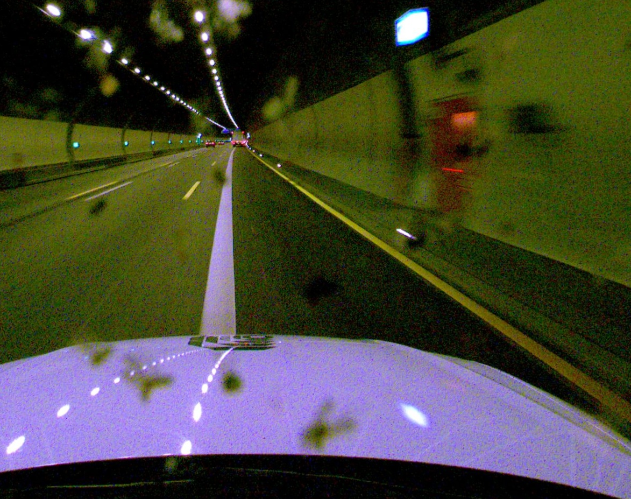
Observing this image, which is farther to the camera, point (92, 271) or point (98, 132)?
point (98, 132)

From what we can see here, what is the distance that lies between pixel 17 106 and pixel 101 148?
21.0m

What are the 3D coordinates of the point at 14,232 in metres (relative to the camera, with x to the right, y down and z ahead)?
(-5.11, -0.20, 8.23)

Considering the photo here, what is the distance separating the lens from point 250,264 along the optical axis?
6.63 m

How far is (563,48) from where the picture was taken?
6239 mm

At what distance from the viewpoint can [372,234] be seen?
8.64 m

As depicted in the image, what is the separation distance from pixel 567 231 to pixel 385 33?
6.20 metres

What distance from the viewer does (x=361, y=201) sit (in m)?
12.2

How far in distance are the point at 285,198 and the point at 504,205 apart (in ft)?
22.0

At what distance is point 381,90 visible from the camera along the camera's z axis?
43.1 feet

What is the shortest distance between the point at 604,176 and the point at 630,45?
1.32 meters

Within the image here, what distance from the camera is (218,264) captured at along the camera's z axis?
6840 mm

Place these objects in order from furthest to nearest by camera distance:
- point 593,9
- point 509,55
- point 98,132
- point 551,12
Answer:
point 98,132 > point 509,55 > point 551,12 > point 593,9

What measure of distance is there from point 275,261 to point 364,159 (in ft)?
30.1

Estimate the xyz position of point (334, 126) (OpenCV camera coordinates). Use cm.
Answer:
(65, -457, 1972)

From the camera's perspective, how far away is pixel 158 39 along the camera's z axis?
1214 inches

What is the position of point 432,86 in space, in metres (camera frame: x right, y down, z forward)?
(2.17, -3.06, 10.06)

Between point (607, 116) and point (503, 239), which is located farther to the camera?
point (503, 239)

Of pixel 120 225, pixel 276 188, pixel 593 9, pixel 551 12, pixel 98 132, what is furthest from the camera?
pixel 98 132

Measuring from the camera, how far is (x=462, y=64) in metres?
8.66

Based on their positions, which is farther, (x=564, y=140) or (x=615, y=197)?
(x=564, y=140)

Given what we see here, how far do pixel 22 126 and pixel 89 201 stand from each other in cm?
2038

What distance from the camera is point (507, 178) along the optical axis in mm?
7744
